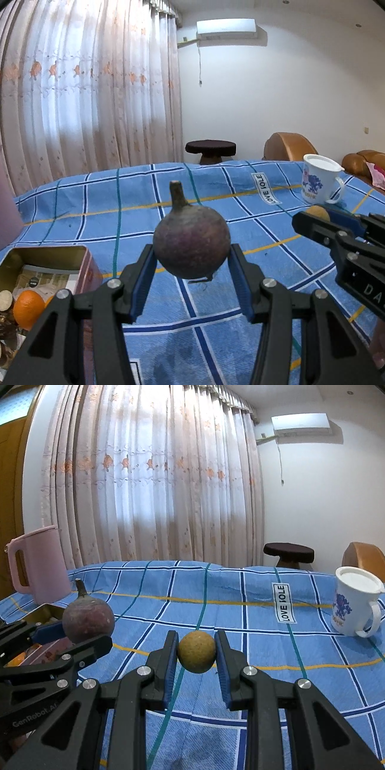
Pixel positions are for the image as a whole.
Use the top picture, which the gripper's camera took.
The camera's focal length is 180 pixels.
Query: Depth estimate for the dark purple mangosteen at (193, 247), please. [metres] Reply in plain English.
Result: From the viewpoint of this photo, the dark purple mangosteen at (193, 247) is 0.090 m away.
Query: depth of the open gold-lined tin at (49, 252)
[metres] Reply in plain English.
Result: Measured from the camera, the open gold-lined tin at (49, 252) is 0.170 m away.
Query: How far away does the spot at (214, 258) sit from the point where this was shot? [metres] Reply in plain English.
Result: The depth at the spot at (214, 258) is 0.094 m.
